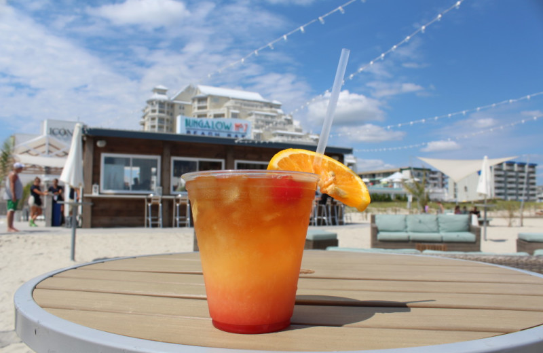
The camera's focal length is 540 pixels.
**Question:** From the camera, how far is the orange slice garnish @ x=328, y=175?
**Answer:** I'd estimate 14.9 in.

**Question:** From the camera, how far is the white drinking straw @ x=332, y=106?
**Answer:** I'd estimate 14.6 in.

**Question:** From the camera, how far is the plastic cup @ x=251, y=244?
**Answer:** I'd estimate 13.6 in.

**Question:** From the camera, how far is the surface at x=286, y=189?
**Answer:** I'd estimate 13.7 in.

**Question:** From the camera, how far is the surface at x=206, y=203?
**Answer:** I'd estimate 13.9 in.

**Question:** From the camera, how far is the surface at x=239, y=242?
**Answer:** I'd estimate 13.6 in.

